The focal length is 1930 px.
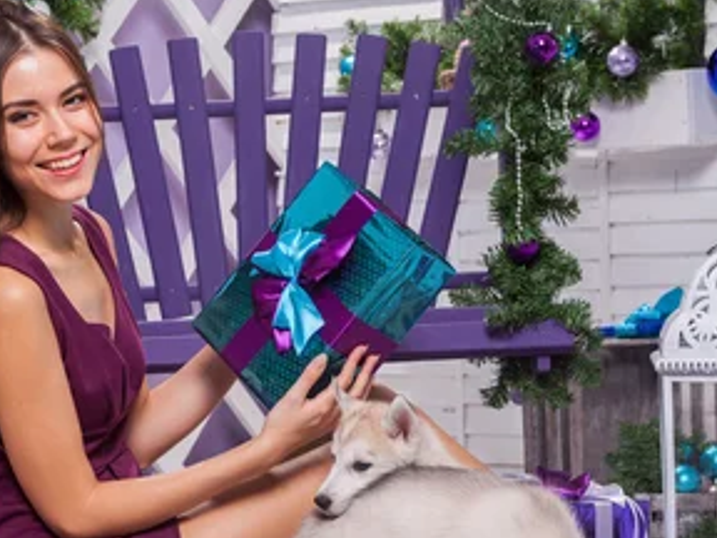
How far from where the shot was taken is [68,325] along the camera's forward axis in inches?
95.0

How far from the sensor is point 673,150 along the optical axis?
4.67 metres

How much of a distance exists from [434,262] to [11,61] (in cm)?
60

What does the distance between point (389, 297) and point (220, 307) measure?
24 centimetres

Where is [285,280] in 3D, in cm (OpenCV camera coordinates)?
(-10, 1, 251)

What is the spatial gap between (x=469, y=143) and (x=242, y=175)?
48 centimetres

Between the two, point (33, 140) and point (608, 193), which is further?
point (608, 193)

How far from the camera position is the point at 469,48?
3368mm

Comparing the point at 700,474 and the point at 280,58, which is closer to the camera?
the point at 700,474

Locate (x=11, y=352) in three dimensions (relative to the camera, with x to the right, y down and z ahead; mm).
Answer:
(-423, 101, 2332)

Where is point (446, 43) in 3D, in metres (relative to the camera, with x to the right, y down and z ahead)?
(0.16, -0.40, 3.47)

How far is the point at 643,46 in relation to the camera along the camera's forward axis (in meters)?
4.62

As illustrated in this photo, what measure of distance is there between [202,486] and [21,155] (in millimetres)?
479

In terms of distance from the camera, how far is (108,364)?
2470mm

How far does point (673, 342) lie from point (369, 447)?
0.89 m

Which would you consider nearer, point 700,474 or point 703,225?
point 700,474

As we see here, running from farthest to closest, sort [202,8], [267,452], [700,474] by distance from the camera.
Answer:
[202,8] > [700,474] > [267,452]

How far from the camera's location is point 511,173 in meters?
3.29

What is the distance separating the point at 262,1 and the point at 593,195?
43.2 inches

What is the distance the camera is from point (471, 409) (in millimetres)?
4993

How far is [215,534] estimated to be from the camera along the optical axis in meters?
2.44

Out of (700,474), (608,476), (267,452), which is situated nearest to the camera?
(267,452)

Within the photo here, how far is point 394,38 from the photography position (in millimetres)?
4674
